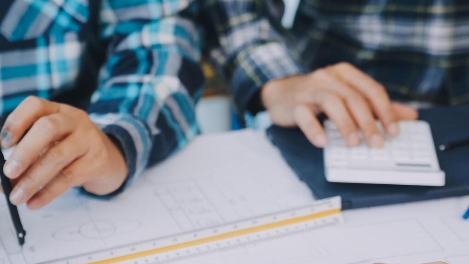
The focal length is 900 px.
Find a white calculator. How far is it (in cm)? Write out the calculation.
Location: (385, 160)
Edges: (324, 158), (436, 158)
Span in pixels = 436 - 324 = 112 px
Actual span: about 11.4 cm
Depth = focal length * actual span / span in pixels = 900 * 11.4 / 112 = 91.6 cm
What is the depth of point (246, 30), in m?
1.150
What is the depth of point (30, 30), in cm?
100.9
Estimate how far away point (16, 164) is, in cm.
80.1
